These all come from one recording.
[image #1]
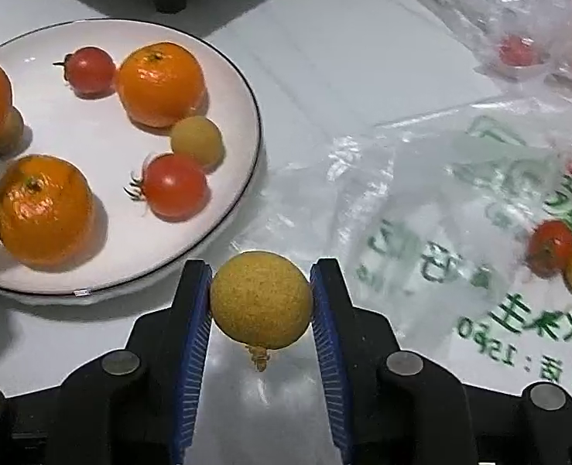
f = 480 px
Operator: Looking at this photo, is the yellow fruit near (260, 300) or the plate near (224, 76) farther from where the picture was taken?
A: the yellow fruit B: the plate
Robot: B: the plate
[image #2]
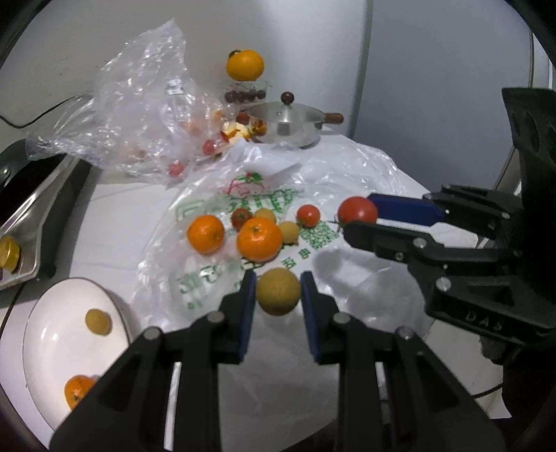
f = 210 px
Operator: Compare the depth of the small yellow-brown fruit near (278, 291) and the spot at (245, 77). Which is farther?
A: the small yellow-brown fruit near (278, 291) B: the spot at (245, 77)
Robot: B: the spot at (245, 77)
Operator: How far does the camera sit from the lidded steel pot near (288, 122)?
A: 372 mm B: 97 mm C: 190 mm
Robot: A: 372 mm
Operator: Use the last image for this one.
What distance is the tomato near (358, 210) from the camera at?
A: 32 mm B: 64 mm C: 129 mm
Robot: C: 129 mm
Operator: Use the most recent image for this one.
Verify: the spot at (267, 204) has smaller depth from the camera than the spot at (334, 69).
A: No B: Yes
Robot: B: Yes
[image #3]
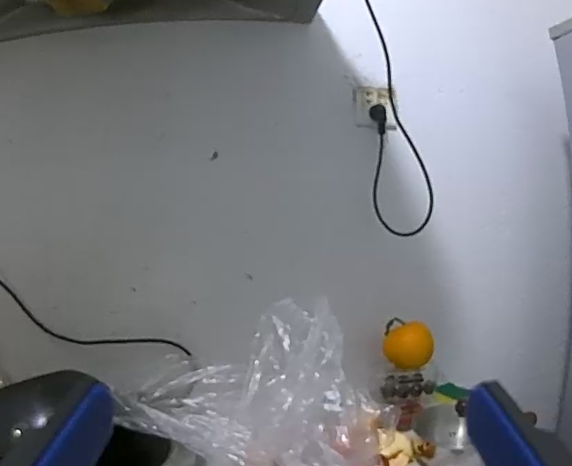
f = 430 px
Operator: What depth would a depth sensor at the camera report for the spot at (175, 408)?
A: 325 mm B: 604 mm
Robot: B: 604 mm
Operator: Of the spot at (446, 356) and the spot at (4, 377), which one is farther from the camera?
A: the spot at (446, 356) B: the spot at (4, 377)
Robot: A: the spot at (446, 356)
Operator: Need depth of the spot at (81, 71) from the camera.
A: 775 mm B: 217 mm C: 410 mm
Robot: A: 775 mm
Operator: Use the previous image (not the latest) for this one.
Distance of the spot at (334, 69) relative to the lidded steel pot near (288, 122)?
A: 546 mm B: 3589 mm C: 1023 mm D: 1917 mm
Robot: A: 546 mm
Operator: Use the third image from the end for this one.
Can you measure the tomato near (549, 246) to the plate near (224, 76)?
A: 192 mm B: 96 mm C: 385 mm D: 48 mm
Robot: A: 192 mm
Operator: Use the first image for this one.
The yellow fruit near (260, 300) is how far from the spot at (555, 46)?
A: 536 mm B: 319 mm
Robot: B: 319 mm
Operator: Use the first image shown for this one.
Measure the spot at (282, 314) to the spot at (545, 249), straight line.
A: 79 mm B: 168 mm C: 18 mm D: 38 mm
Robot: B: 168 mm
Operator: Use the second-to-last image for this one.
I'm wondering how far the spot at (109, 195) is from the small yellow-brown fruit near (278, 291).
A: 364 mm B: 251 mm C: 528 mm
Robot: A: 364 mm
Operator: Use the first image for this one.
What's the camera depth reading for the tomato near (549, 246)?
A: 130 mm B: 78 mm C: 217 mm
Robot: C: 217 mm
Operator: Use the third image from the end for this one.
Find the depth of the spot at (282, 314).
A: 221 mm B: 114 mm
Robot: B: 114 mm
